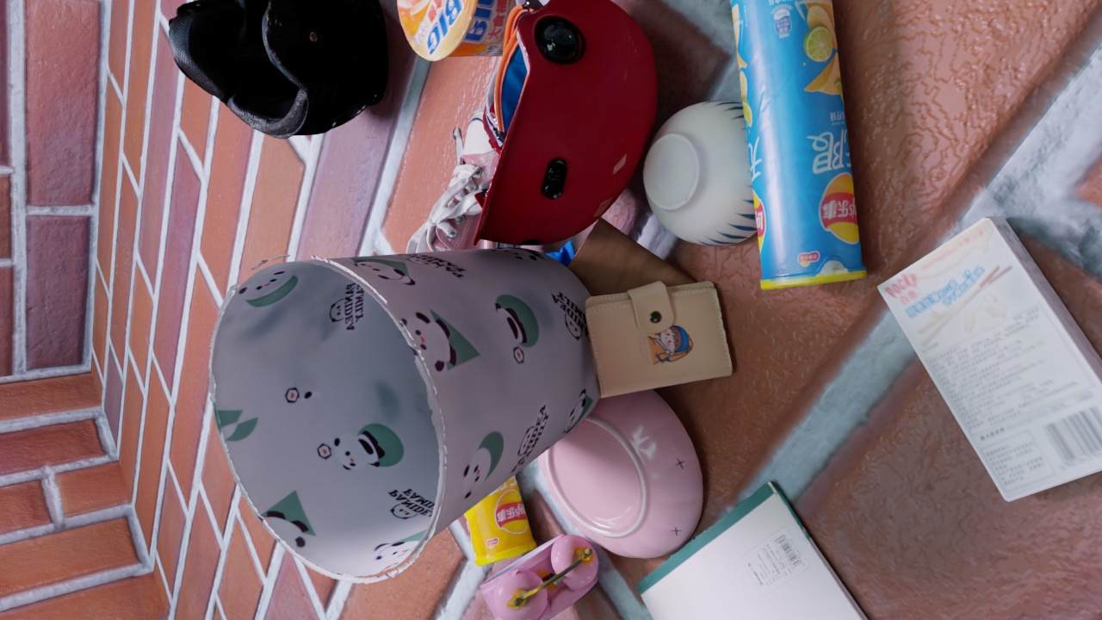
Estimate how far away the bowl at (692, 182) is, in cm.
62.7
